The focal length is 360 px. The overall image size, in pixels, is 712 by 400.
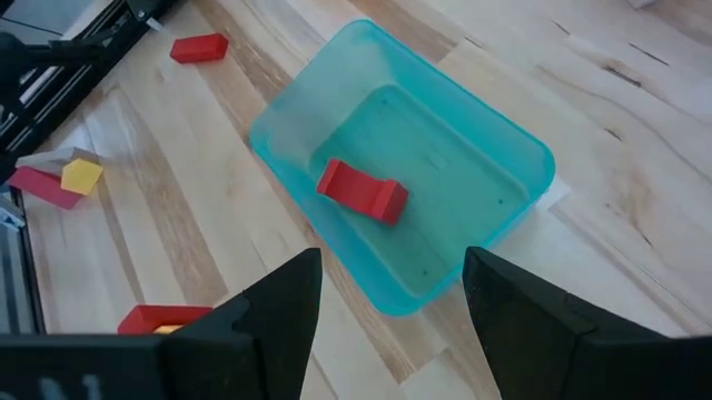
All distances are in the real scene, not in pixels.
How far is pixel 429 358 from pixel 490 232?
0.314ft

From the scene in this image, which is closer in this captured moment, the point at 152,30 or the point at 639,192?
the point at 639,192

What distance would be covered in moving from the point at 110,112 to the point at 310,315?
0.533 metres

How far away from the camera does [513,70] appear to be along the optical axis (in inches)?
10.88

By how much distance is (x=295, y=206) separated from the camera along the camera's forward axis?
0.320 meters

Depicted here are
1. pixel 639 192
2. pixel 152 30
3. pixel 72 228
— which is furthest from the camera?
pixel 152 30

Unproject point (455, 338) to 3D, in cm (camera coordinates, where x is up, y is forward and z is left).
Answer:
(-9.2, 24.0, -6.2)

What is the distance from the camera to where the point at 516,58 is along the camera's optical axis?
27.8cm

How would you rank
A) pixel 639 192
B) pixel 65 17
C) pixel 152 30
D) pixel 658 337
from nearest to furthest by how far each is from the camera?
1. pixel 658 337
2. pixel 639 192
3. pixel 152 30
4. pixel 65 17

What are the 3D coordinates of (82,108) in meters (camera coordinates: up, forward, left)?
(0.136, 0.515, 0.407)

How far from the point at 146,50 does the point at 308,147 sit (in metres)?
0.341

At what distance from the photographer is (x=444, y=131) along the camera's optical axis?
11.18 inches

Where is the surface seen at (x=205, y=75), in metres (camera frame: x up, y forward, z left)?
(0.151, 0.424, 0.187)

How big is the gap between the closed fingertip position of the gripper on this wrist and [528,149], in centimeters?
13.2

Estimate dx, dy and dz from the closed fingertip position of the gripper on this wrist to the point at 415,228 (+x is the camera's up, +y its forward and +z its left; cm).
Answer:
(-0.2, 16.3, -3.0)

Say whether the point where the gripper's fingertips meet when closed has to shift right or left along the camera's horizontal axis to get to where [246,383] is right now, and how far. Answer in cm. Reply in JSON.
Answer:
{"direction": "left", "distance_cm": 2.8}

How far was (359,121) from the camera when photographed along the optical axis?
318 mm

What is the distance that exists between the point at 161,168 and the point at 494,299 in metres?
0.419

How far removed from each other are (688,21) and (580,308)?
0.284m

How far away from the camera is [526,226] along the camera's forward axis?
0.242m

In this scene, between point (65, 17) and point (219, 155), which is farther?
point (65, 17)

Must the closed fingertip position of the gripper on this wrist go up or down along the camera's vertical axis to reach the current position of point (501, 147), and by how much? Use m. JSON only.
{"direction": "up", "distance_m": 0.054}

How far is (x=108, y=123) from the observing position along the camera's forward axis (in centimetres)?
47.7

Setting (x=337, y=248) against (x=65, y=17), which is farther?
(x=65, y=17)

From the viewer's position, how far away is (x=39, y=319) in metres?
0.417

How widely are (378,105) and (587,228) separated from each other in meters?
0.187

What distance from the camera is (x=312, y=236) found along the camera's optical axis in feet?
1.002
